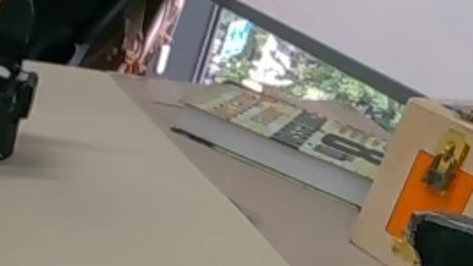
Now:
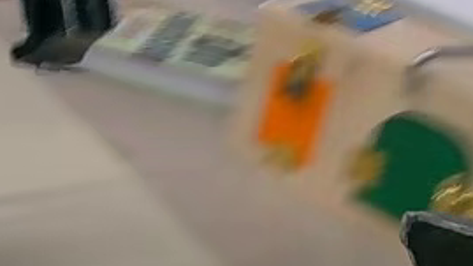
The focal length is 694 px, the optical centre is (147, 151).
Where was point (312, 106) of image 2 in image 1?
[455, 200]
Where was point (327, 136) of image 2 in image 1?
hidden
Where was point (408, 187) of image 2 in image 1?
out of view
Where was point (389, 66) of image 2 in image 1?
out of view
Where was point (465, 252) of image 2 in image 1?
on the gripper
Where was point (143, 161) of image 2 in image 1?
[273, 230]
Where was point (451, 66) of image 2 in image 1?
out of view
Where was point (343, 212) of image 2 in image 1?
out of view
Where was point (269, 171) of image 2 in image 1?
[398, 262]
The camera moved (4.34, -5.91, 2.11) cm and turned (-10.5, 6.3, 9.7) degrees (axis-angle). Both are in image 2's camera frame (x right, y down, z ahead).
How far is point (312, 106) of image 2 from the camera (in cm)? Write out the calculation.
Same point in image 1: (455, 200)
Lens distortion: small
Corrected for the turn = (455, 200) rotated by (10.5, -6.3, -9.7) degrees = (363, 29)
Disparity in y = 29 − 106 = -77 px
Pixels from centre = 29 − 151 = -122 px
Depth = (focal length × move down − pixels from centre × move ahead) ÷ disparity = (694 × (-5.91) − (-122) × 2.11) ÷ (-77) = (-4101.54 − (-257.42)) ÷ (-77) = -3844.12 ÷ (-77) = 49.9 cm
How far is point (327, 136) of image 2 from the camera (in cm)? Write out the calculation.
Same point in image 1: hidden, so can't triangulate
Depth ≈ 49.9 cm
